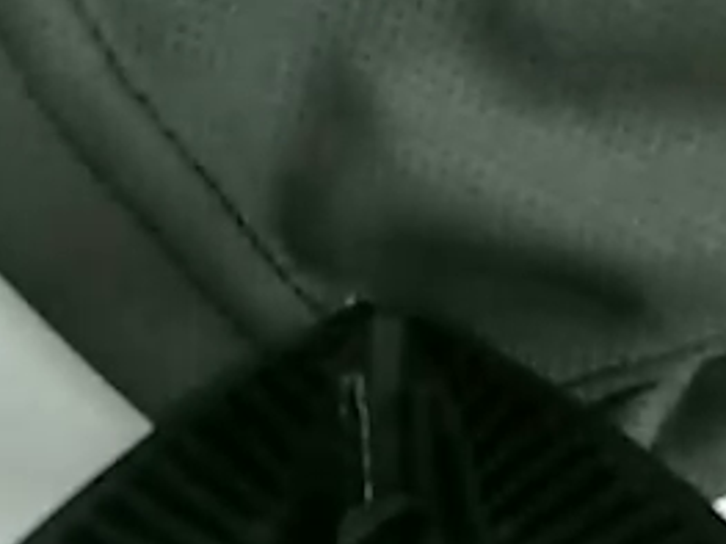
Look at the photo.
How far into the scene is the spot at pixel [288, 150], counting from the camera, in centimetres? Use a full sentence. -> From where the picture was taken, the spot at pixel [288, 150] is about 11.2 centimetres away.
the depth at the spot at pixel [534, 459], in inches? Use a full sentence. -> The camera sees the spot at pixel [534, 459] at a depth of 3.9 inches.
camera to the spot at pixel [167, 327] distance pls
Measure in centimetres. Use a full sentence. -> The distance from the camera to the spot at pixel [167, 327] is 12.3 centimetres.
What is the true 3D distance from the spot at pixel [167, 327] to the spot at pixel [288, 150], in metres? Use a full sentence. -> The Euclidean distance from the spot at pixel [167, 327] to the spot at pixel [288, 150] measures 0.023 metres.
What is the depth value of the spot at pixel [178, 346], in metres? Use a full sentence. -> The camera sees the spot at pixel [178, 346] at a depth of 0.124 metres.
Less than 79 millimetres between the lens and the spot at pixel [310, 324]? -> Nope
